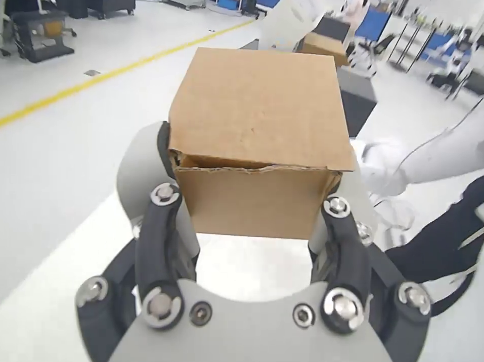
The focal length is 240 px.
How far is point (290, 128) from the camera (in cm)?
10.1
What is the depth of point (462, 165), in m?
0.404
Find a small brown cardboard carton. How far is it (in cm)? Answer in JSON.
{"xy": [258, 149], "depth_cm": 9.5}
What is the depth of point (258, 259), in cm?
62.9
